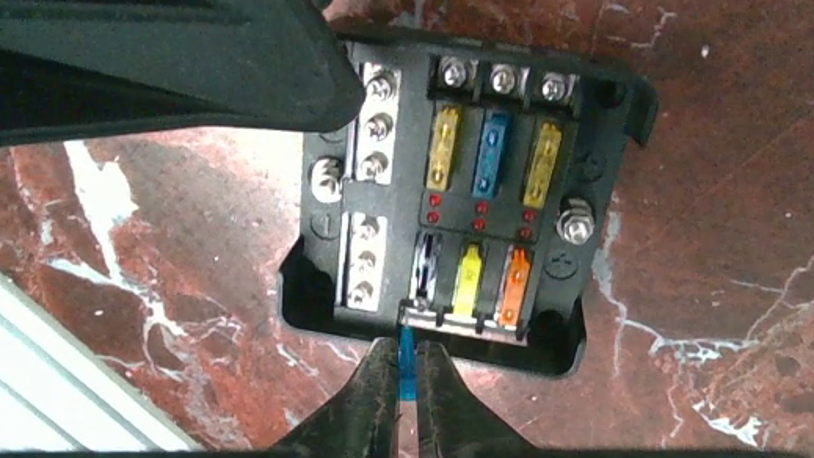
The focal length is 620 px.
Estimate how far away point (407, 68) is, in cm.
14.6
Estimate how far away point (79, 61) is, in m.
0.10
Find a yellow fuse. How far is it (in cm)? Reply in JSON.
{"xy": [541, 167], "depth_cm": 15.1}
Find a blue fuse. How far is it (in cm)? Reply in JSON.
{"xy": [496, 127], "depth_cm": 14.8}
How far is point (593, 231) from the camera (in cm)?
16.7
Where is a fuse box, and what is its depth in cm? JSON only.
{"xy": [454, 206], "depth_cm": 16.2}
